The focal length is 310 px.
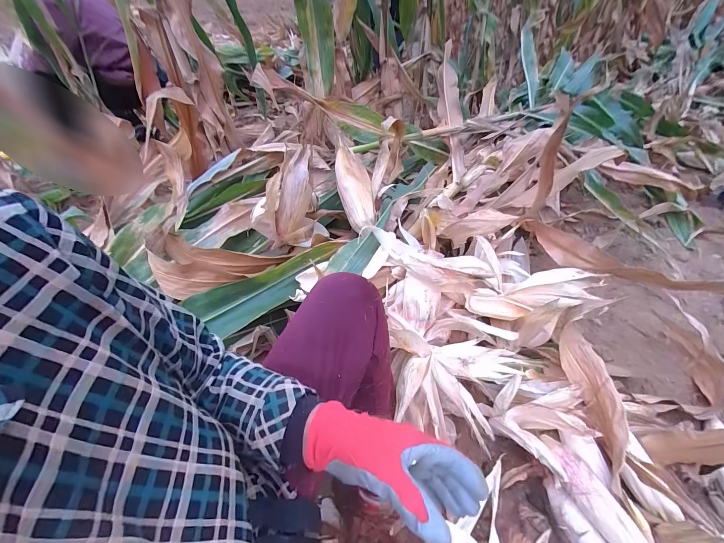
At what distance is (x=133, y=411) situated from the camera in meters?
0.216

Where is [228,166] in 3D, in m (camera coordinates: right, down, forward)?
(-0.424, -0.335, 0.977)

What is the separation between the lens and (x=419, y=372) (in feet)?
1.874

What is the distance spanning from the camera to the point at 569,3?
1.777m

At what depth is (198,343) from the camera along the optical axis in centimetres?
35.3

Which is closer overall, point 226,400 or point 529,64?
point 226,400

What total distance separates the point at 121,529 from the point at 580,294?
0.839 meters

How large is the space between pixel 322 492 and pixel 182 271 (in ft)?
1.727

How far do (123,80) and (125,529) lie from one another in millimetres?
2536

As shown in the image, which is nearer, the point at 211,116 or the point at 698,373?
the point at 698,373

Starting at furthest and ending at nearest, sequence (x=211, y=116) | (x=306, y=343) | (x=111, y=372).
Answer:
(x=211, y=116), (x=306, y=343), (x=111, y=372)

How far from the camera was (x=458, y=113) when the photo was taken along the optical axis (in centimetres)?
138.3

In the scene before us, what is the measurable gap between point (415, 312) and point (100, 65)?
99.20 inches

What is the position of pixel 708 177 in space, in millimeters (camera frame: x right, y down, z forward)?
(1876, -508, 1657)

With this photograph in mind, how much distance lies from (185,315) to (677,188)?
5.554ft

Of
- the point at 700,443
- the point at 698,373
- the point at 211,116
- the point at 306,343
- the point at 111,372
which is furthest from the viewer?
the point at 211,116

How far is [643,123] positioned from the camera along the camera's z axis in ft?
5.310

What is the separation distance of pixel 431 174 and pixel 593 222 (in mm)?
736

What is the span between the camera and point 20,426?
0.158 m

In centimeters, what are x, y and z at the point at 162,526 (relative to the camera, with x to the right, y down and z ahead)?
(-13.4, 17.2, 20.6)

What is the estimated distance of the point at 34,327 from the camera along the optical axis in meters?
0.184

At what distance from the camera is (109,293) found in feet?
0.764

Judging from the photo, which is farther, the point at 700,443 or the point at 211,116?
the point at 211,116
